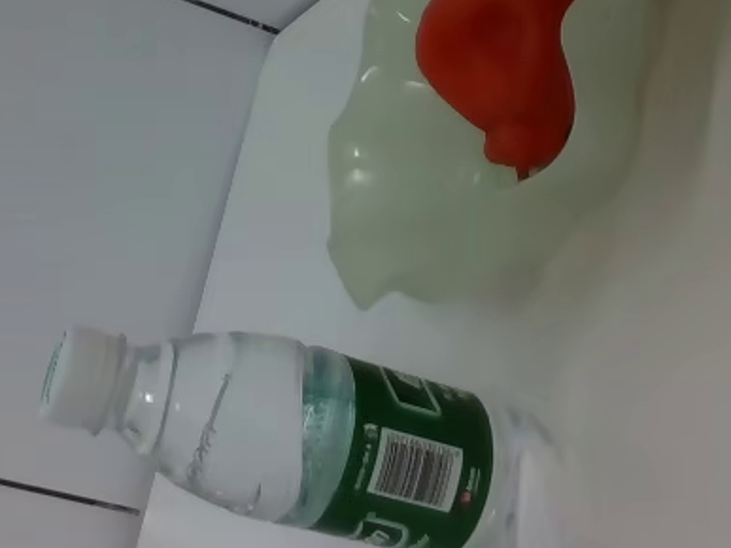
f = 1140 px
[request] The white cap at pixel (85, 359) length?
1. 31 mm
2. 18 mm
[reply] 1.
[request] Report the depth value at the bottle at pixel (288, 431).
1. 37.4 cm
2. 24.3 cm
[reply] 1.
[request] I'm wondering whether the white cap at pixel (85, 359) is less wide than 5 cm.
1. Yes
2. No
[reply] 1.
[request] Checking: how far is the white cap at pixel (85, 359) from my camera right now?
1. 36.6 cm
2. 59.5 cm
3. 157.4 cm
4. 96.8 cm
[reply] 1.
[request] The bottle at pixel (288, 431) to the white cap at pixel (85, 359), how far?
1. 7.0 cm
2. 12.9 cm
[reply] 1.
